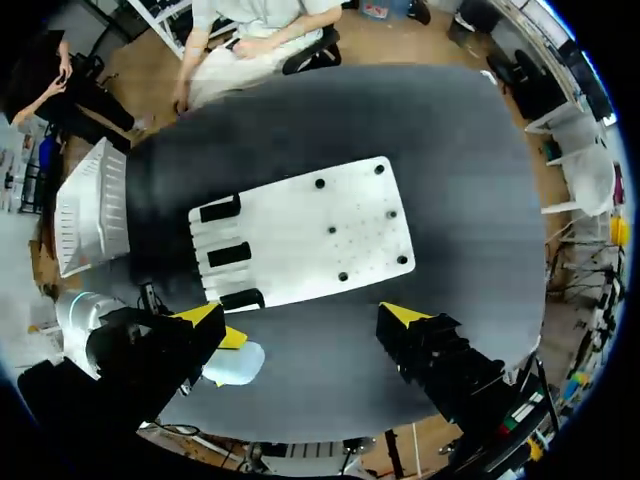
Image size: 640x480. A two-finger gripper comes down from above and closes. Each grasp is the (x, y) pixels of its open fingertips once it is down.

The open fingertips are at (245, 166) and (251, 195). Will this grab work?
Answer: No

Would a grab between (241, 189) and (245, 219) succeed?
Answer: Yes

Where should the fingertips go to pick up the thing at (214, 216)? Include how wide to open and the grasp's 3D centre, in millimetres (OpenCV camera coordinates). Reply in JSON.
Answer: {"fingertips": [[220, 189], [231, 233]], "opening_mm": 63, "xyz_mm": [-111, -30, 268]}

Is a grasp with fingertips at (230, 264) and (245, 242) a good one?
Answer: No

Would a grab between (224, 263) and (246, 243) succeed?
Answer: No

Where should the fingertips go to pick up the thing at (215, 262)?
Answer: [[231, 238], [238, 269]]

